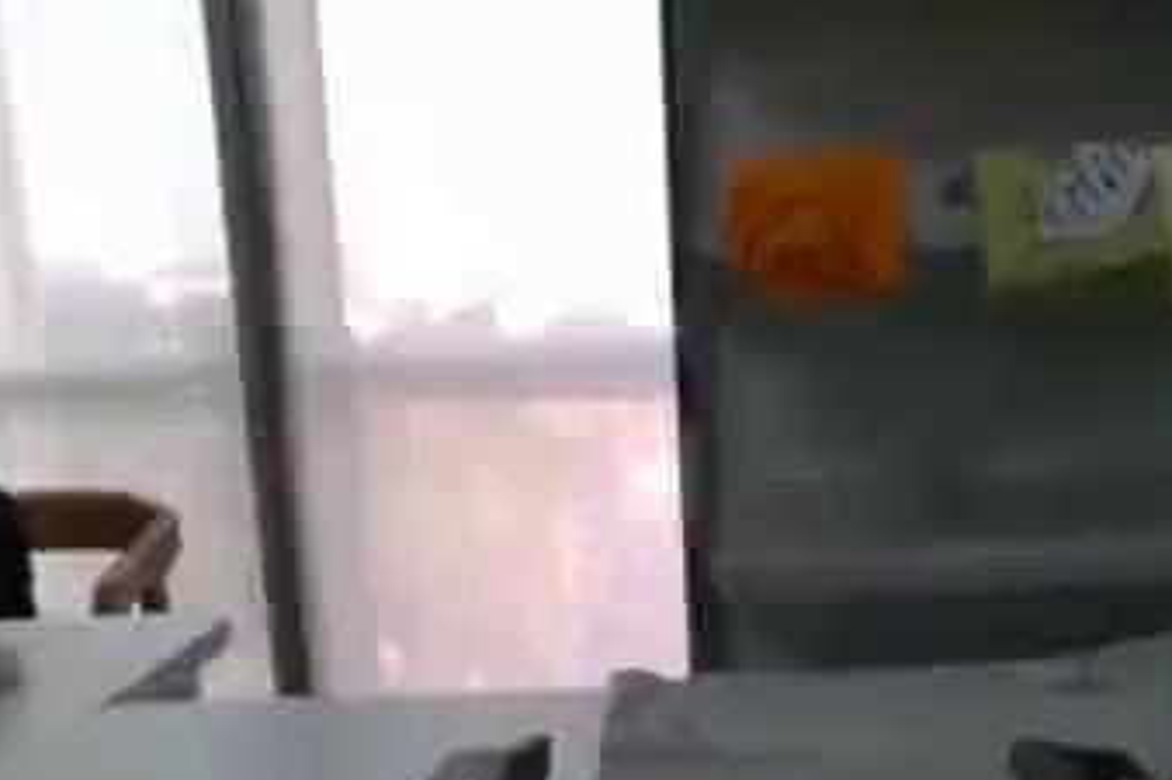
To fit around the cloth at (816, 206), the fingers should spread 178 mm.
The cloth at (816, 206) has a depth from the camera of 1167 mm.
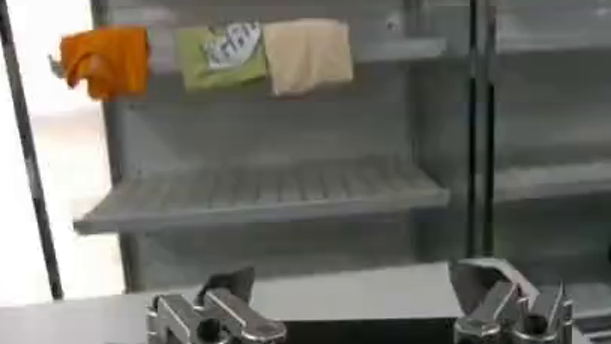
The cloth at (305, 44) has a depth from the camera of 1127 mm.
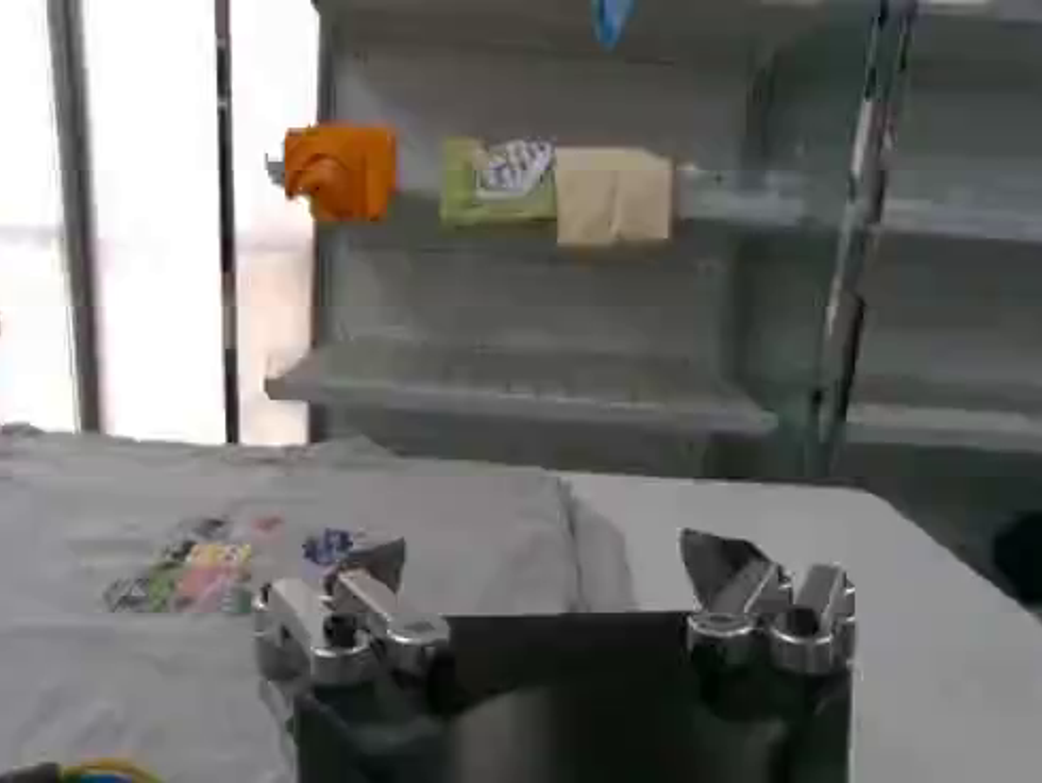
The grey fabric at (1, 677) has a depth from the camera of 350 mm.
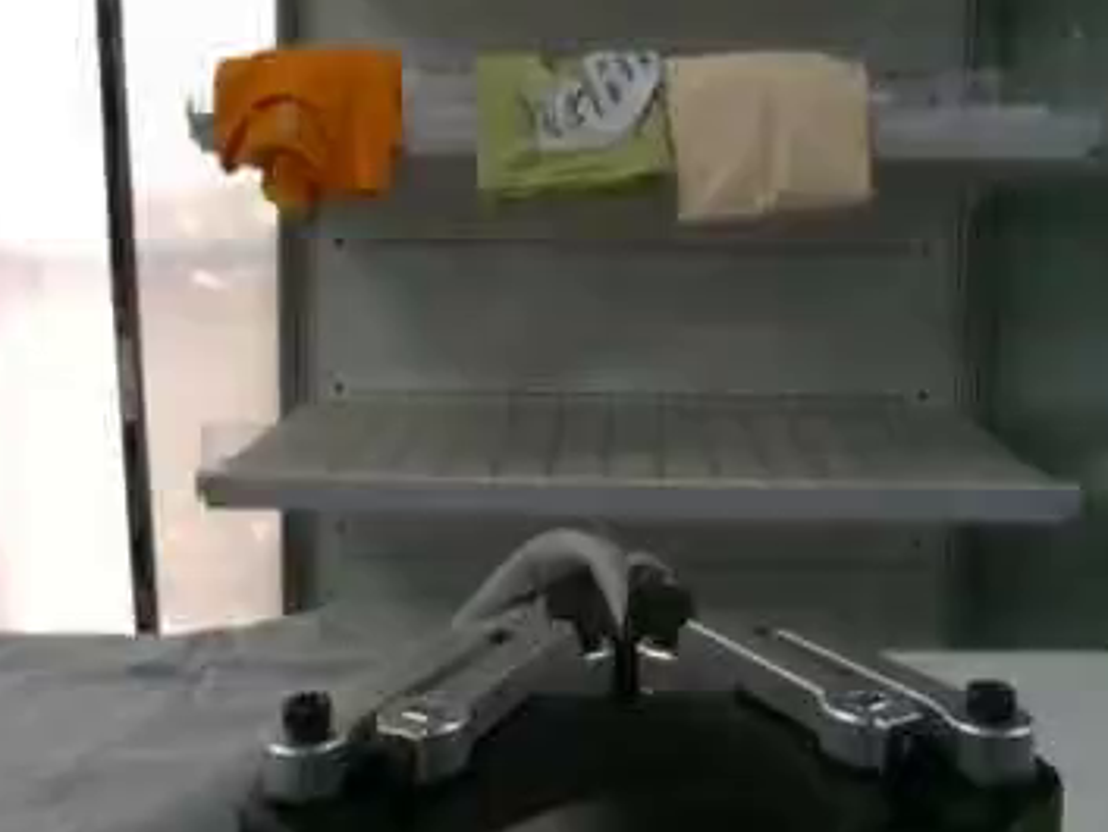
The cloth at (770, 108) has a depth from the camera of 999 mm.
